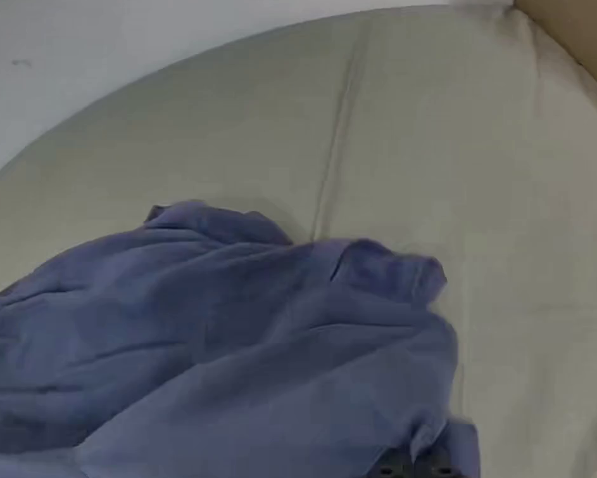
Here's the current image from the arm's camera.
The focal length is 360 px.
[INFO] the point at x=321, y=90 camera distance: 39.5 centimetres
[INFO] the point at x=135, y=82 distance from viewpoint: 62.1 centimetres
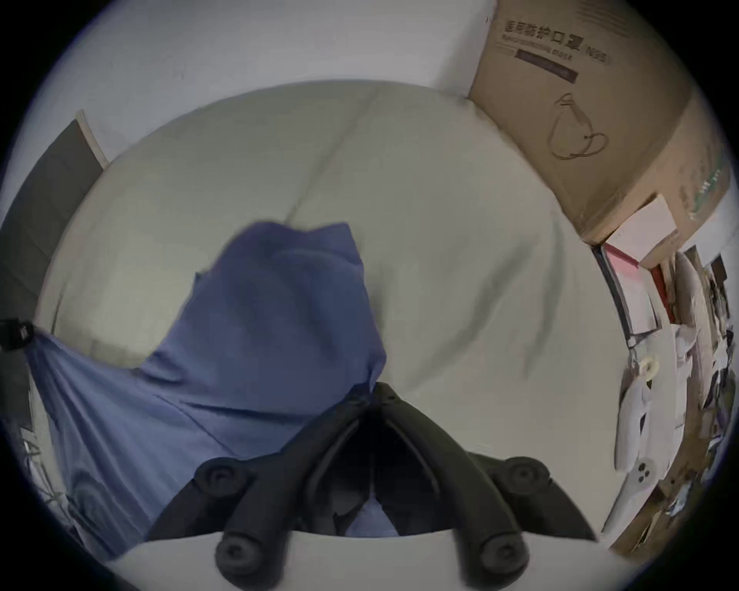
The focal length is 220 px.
[INFO] the point at x=276, y=264 camera distance: 15.3 centimetres
[INFO] the point at x=488, y=426 distance from viewpoint: 12.0 centimetres
